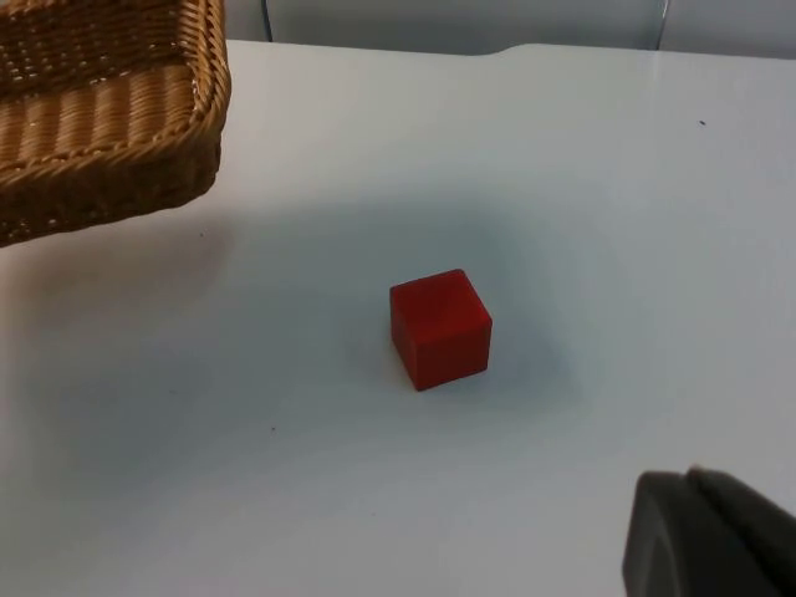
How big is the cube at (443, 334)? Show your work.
True size ≈ 6.7 cm
Endpoints: (425, 278), (458, 379)
Apparent size = √((458 - 425)² + (379 - 278)²) = 106 px
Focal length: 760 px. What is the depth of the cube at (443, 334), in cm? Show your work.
Distance from the camera = focal length × true size / apparent size = 760 × 6.7 / 106 = 48.0 cm
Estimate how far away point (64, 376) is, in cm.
49.5
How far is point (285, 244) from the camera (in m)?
0.571
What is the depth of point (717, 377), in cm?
48.0
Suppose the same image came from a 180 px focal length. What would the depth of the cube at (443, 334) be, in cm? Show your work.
Distance from the camera = focal length × true size / apparent size = 180 × 6.7 / 106 = 11.4 cm
